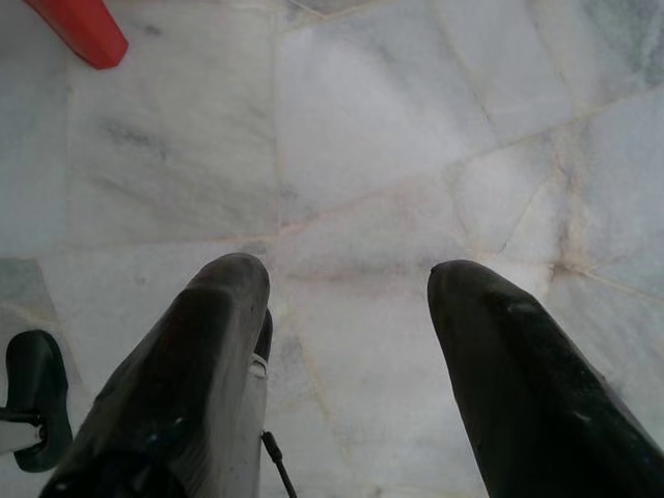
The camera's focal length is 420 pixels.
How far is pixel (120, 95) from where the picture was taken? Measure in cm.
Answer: 64.6 cm
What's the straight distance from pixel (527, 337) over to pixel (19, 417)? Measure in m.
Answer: 0.706 m
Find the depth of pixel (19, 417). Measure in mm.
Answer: 563 mm
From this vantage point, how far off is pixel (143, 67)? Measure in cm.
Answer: 65.0 cm
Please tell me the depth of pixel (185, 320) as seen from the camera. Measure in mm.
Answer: 65 mm
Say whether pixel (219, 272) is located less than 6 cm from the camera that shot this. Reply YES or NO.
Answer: NO
